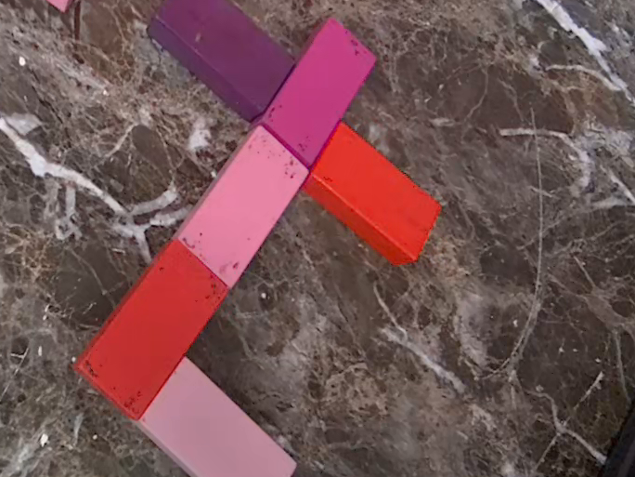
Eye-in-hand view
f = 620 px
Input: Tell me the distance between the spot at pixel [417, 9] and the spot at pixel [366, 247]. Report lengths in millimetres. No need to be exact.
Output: Around 119 mm
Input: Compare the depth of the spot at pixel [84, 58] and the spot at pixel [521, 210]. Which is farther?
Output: The spot at pixel [521, 210]
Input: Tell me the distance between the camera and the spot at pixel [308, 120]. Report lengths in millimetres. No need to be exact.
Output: Around 283 mm
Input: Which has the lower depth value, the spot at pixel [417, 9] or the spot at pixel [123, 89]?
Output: The spot at pixel [123, 89]
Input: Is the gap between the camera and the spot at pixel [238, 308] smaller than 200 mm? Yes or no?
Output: No
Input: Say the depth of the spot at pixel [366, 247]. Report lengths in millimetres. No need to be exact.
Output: Around 305 mm
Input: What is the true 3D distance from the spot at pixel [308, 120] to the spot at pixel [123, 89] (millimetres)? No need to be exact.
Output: Around 80 mm
